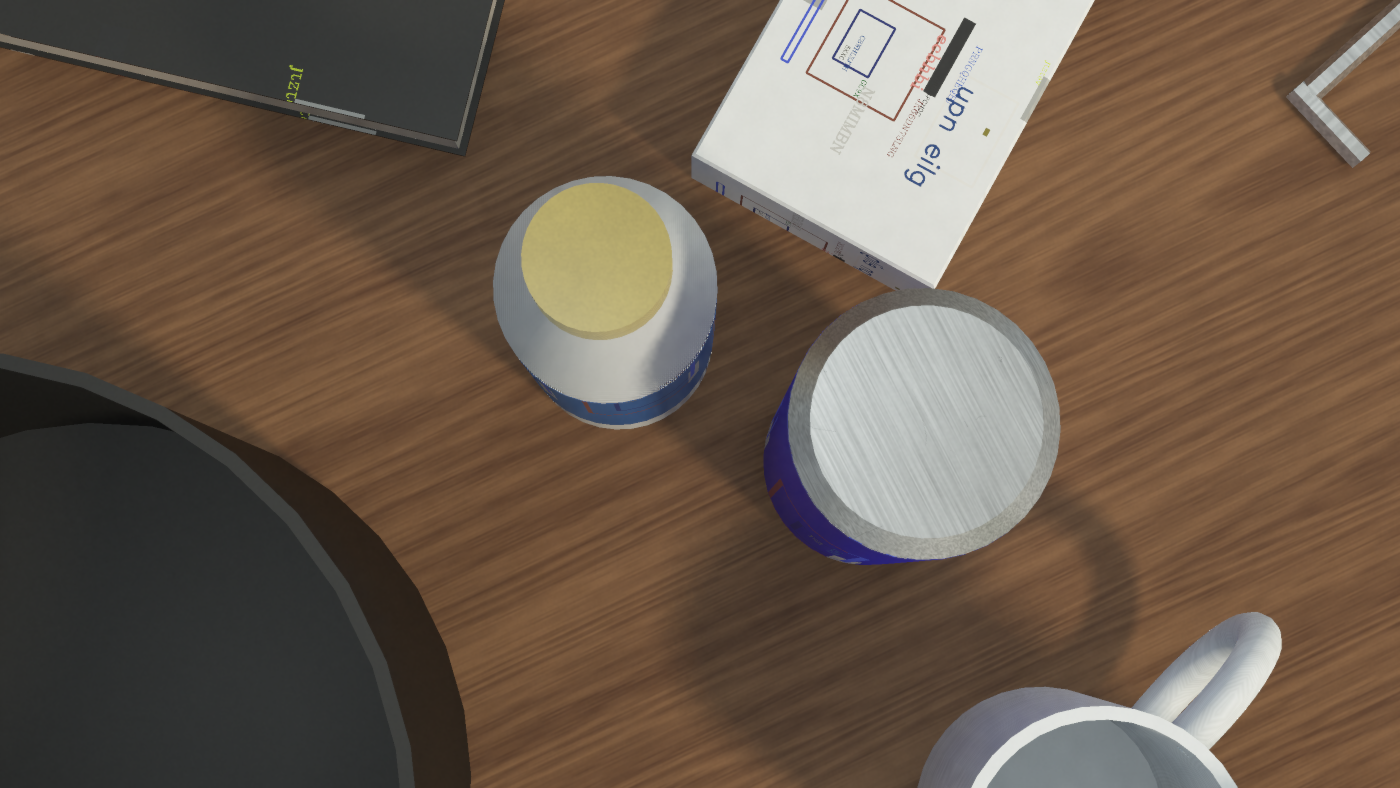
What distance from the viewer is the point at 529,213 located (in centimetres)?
41.4

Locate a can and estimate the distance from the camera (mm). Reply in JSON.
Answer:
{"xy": [912, 431], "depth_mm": 367}

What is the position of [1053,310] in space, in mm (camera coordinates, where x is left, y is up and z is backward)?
(-93, 22, -505)

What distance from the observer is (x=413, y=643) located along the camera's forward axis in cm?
43.5

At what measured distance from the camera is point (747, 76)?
1.579 ft

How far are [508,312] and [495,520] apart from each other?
4.05 inches

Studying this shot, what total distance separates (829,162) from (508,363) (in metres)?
0.100

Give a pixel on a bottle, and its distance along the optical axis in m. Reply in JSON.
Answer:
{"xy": [609, 300], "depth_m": 0.378}

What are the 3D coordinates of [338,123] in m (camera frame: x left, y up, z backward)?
(0.096, 0.072, -0.508)

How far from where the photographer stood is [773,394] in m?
0.502

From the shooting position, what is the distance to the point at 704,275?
41.2cm

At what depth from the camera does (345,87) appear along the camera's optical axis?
0.490 meters

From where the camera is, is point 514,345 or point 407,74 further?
point 407,74

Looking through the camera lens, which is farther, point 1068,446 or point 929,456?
point 1068,446

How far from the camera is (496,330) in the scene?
503mm

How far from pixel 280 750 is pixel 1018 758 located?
189 mm

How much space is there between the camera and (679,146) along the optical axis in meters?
0.508

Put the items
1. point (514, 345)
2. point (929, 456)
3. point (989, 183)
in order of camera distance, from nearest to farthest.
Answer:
1. point (929, 456)
2. point (514, 345)
3. point (989, 183)
